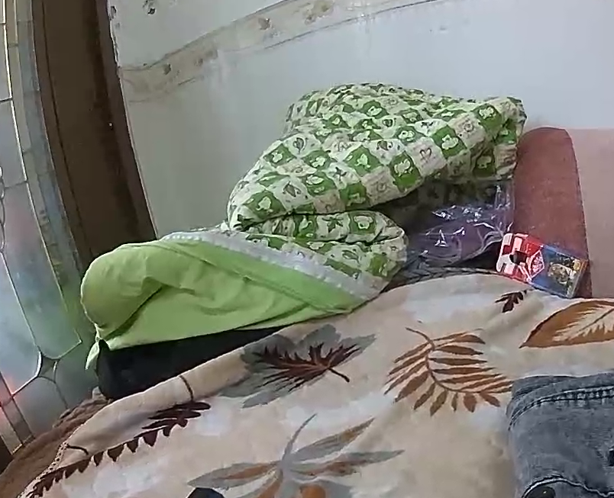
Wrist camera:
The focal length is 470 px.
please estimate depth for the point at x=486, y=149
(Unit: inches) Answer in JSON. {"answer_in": 25.7}
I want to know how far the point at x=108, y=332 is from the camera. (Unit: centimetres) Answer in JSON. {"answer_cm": 59.0}
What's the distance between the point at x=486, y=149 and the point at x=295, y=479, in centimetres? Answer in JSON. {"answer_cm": 53.6}
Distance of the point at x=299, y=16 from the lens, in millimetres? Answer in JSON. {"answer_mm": 949}
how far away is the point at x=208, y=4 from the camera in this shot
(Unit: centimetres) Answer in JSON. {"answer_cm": 103.8}
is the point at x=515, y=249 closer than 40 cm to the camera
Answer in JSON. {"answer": false}
